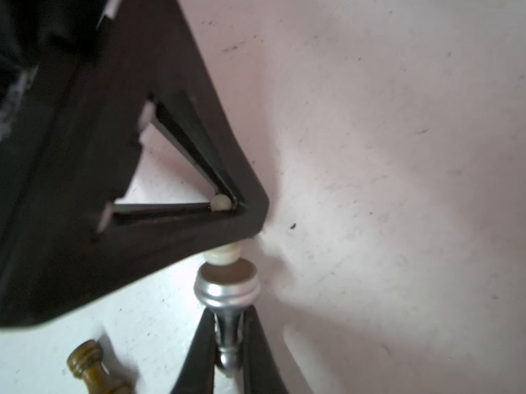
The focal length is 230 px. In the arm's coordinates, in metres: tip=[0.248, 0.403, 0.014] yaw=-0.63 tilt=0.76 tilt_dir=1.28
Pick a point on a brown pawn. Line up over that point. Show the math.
Brown pawn: at (83, 361)
Going straight down, the gripper lands at: (231, 318)
Gap right in the image ≈ -0.072 m
Gap up in the image ≈ -0.023 m
Image right, in the arm's axes = (cos(yaw), sin(yaw)) = (cos(-0.63), sin(-0.63)) = (0.808, -0.589)
Image up, in the arm's axes = (-sin(yaw), cos(yaw)) = (0.589, 0.808)
Move = gap right · image right + gap up · image up = -0.072 · (0.808, -0.589) + (-0.023) · (0.589, 0.808) = (-0.072, 0.024) m
Target = tip + move = (0.248, 0.403) + (-0.072, 0.024) = (0.176, 0.427) m
Length of the move = √((-0.072)² + 0.024²) = 0.076 m
Already lined up (within 0.02 m)? 0.076 ≥ 0.02, so no
